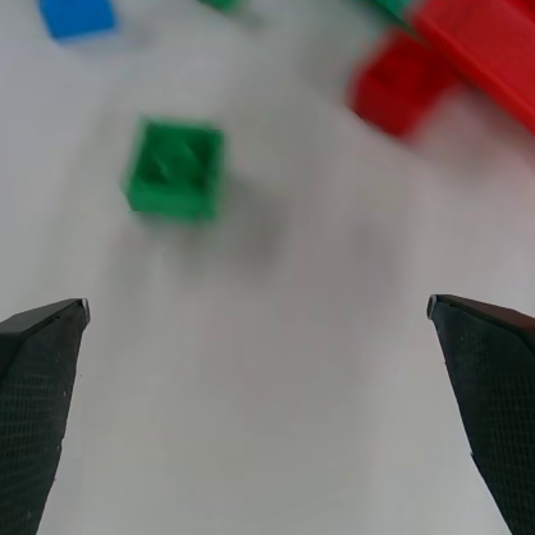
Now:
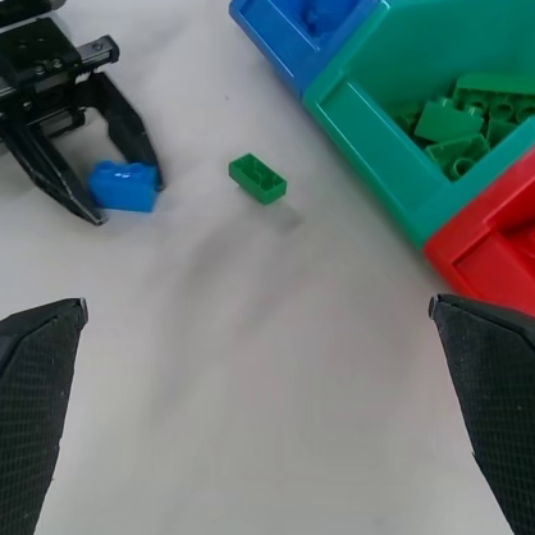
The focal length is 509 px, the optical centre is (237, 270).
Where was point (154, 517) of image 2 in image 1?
[171, 329]
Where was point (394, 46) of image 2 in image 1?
out of view
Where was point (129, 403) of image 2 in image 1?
[120, 234]
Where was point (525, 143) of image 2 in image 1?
out of view
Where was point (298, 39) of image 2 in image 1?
out of view
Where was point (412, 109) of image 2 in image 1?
out of view
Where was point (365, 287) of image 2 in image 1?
[340, 76]
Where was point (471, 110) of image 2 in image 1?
out of view
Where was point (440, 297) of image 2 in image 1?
on the gripper
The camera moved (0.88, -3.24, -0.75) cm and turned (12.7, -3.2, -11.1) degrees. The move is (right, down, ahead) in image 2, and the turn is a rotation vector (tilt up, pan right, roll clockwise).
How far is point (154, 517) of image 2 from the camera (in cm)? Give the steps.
Match in image 1: (171, 329)
Lens distortion: small
Corrected for the turn = (171, 329) rotated by (-12.7, 3.2, 11.1) degrees = (175, 435)
Disparity in y = 435 − 517 = -82 px
Pixels from centre = 435 − 270 = 165 px
Depth = (focal length × move down − pixels from centre × move ahead) / disparity = (509 × (-3.24) − 165 × (-0.75)) / (-82) = (-1649.16 − (-123.75)) / (-82) = -1525.41 / (-82) = 18.6 cm
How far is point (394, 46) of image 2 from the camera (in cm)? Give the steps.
Match in image 1: out of view, so can't triangulate
Depth ≈ 27.5 cm
